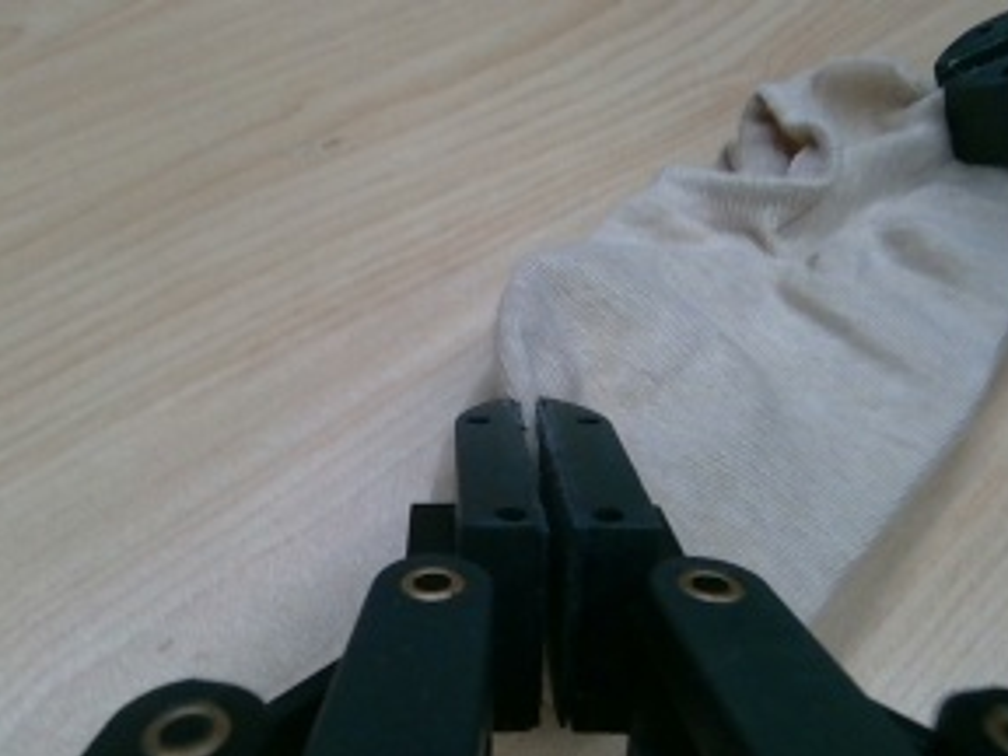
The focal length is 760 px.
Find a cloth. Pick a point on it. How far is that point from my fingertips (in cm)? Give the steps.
Where the fingertips would meet: at (520, 463), depth: about 11.2 cm
Cloth: at (775, 320), depth: about 16.3 cm
Forward = object depth - fingertip depth = 16.3 - 11.2 = 5.1 cm
Right of the fingertips: about 6.0 cm
Down from the fingertips: about -2.8 cm
Distance = sqrt(forward^2 + right^2 + down^2) = sqrt(5.1^2 + 6.0^2 + (-2.8)^2) = 8.4 cm
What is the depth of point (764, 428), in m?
0.132
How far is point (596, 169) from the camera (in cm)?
21.1
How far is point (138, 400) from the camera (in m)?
0.161
